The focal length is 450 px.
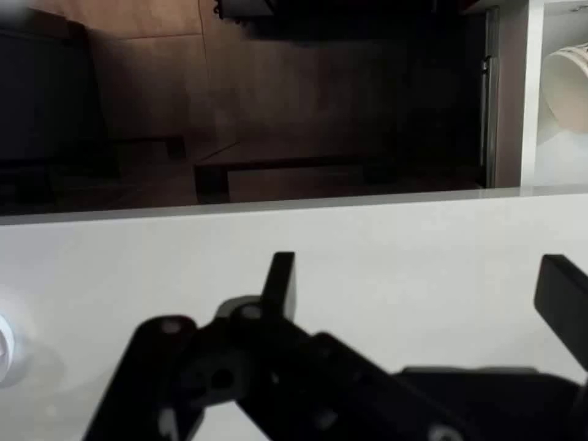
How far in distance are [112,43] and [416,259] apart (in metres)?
1.15

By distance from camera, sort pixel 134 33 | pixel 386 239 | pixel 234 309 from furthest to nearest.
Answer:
pixel 134 33 > pixel 386 239 > pixel 234 309

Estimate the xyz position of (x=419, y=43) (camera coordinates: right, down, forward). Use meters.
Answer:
(0.331, -0.466, 1.158)

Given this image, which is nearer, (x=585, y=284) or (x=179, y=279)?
(x=585, y=284)

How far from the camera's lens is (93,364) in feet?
1.67

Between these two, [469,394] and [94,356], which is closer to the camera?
[469,394]

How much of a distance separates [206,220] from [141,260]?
0.08 meters

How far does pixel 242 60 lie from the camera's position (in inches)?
48.51

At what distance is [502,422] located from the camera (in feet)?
0.26

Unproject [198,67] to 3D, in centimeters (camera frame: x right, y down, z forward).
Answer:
(-25.9, -41.8, 125.3)

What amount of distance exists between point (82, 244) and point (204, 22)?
922 millimetres

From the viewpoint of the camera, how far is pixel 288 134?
1.27m

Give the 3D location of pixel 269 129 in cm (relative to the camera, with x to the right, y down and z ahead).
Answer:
(-6.8, -25.6, 127.6)

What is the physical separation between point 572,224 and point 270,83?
0.97 metres

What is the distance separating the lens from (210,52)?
1.24 metres

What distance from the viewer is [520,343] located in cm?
44.6

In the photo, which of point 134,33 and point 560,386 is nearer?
point 560,386

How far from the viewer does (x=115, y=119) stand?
1.32 metres

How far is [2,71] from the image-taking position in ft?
3.39

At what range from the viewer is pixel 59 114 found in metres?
1.18

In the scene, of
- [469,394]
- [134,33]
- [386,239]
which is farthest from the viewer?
[134,33]

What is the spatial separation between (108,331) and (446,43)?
106.0 cm

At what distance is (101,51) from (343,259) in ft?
3.67
